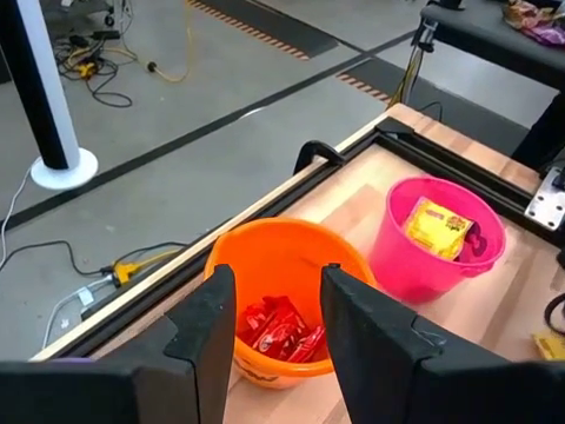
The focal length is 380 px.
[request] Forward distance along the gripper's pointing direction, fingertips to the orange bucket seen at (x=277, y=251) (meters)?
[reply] 0.296 m
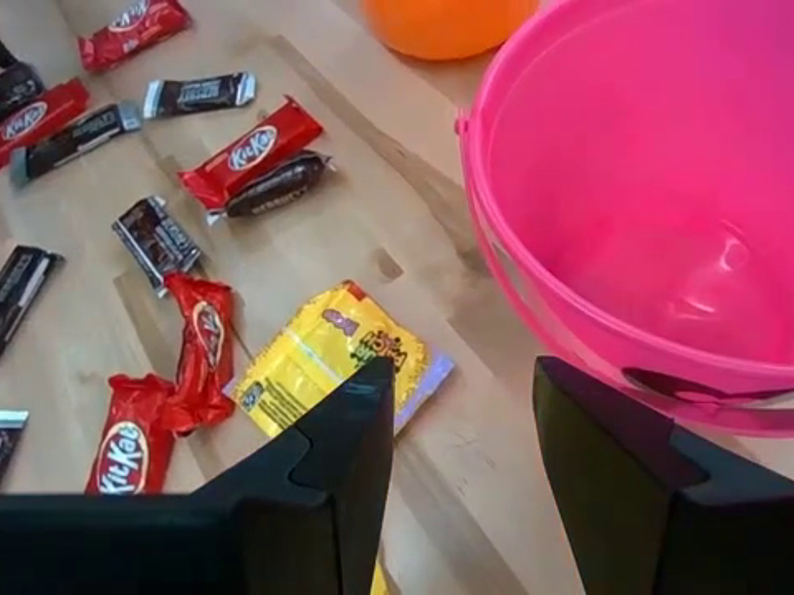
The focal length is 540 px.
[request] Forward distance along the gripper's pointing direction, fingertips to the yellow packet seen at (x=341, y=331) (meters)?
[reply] 0.133 m
